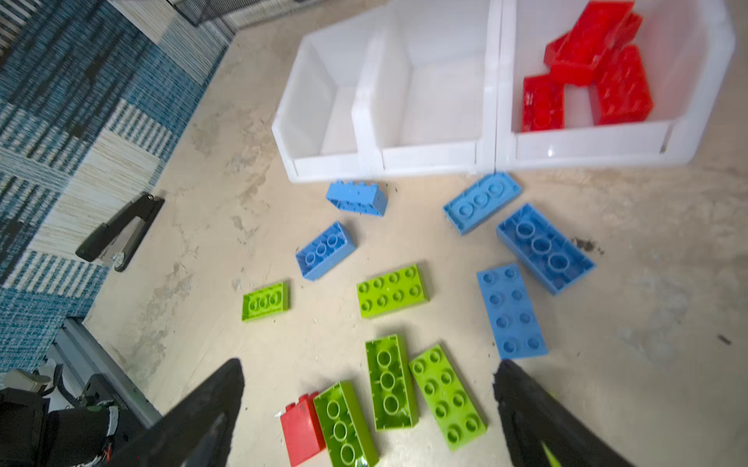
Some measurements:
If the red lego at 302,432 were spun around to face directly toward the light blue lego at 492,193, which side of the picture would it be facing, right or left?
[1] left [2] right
[2] right
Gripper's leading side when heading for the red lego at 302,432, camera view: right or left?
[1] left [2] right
[1] left
